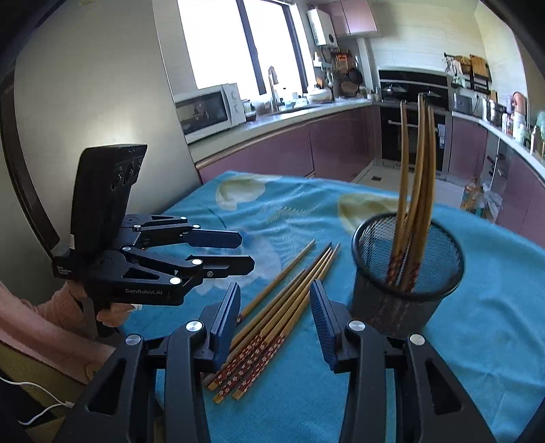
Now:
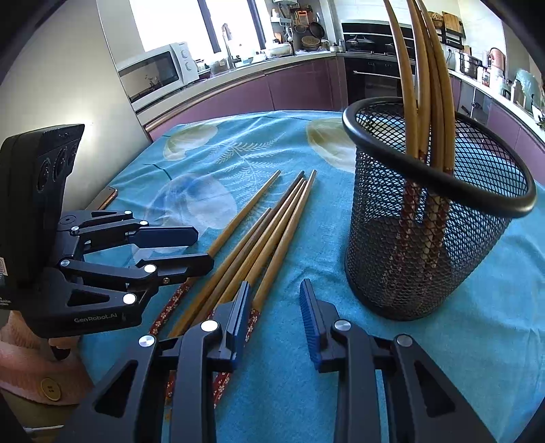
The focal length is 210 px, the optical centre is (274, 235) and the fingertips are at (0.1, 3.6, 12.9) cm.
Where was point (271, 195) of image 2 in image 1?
[307, 258]
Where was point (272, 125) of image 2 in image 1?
[312, 194]
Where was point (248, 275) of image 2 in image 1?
[282, 319]
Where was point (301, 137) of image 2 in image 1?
[333, 209]
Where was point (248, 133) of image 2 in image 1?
[292, 198]
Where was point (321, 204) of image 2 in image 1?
[340, 269]
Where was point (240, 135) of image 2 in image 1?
[285, 200]
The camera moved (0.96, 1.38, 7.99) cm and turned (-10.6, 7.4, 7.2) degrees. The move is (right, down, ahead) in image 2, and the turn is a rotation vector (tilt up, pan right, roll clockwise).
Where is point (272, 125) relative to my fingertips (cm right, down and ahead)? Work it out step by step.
Match in image 1: (312, 194)
Lens distortion: too large to triangulate
Depth by eye ~ 27.7 cm
Right of the camera ~ -0.2 cm
Down from the camera ~ -16.2 cm
From the fingertips = (right, down, depth) - fingertips = (-0.2, -16.2, 27.7) - (0.1, 3.6, 12.9) = (-0.3, -19.8, 14.8) cm
Would closing now pinch that exact spot? no
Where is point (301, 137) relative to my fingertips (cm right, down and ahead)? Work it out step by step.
Match in image 1: (333, 209)
Lens distortion: too large to triangulate
Depth by eye ~ 24.9 cm
Right of the camera ~ 3.5 cm
Down from the camera ~ -12.7 cm
From the fingertips = (right, down, depth) - fingertips = (3.5, -12.7, 24.9) - (0.1, 3.6, 12.9) = (3.4, -16.3, 12.0) cm
Would closing now pinch that exact spot? no
